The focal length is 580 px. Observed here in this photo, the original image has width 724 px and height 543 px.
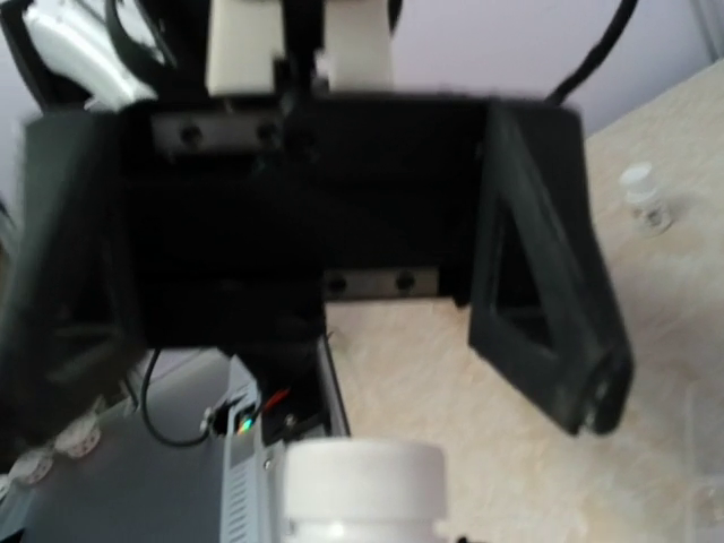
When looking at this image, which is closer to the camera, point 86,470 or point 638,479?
point 638,479

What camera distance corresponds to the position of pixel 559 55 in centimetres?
75.8

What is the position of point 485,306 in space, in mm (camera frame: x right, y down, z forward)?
(31, 8, 138)

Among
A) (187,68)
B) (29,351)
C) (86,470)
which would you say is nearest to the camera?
(29,351)

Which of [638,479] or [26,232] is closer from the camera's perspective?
[26,232]

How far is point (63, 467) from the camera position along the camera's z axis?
71.6cm

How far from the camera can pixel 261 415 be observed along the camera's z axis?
22.31 inches

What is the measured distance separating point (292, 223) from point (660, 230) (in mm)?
453

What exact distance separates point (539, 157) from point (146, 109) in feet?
0.32

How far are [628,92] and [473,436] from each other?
637 mm

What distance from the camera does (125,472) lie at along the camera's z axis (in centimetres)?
62.1

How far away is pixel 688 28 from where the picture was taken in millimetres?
780

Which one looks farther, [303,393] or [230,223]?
[303,393]

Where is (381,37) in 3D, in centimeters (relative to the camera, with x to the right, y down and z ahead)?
(0.7, -6.3, 15.0)

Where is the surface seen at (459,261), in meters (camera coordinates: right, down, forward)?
(0.029, -0.003, 0.158)

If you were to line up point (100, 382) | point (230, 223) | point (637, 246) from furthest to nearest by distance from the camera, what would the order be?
point (637, 246) → point (230, 223) → point (100, 382)

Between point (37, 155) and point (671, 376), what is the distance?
380 mm

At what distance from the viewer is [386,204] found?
0.14 m

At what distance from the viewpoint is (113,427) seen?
0.74m

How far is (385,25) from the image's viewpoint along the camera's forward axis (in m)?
0.15

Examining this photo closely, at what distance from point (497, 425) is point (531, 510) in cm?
8.4

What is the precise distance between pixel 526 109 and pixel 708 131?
60.5 centimetres

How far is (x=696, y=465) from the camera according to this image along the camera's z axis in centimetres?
28.9
